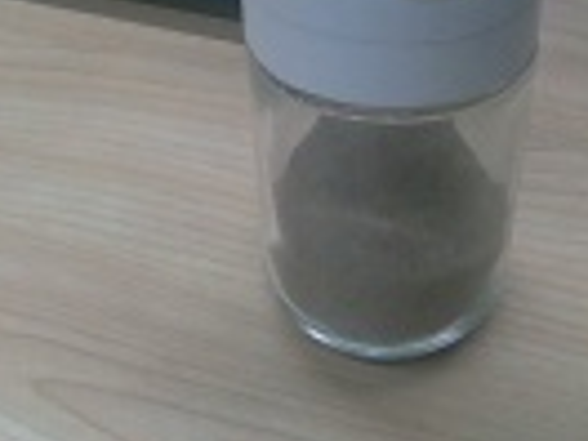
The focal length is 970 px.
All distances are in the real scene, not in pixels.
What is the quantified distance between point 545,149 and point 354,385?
118 mm

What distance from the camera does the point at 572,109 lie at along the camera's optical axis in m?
0.35

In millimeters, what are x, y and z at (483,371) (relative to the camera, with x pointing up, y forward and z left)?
(-39, 265, -50)

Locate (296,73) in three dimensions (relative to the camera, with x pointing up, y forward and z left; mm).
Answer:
(32, 208, 0)

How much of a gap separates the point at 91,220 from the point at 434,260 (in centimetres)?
12.1

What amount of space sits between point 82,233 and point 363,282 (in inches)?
4.11

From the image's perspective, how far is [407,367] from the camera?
0.27m

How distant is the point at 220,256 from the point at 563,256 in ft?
0.34

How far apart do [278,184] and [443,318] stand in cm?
5.7

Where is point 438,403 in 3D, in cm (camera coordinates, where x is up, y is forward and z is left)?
(-4.6, 25.8, -3.7)

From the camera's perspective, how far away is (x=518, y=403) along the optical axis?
0.26m

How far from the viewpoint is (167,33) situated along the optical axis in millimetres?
392

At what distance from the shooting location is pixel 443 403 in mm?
258

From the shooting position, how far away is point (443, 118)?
20.9 centimetres

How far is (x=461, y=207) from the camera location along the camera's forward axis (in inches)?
9.14

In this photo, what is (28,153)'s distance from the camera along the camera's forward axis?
33.6 cm

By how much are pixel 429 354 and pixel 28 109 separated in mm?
177

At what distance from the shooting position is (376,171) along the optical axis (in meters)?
0.22
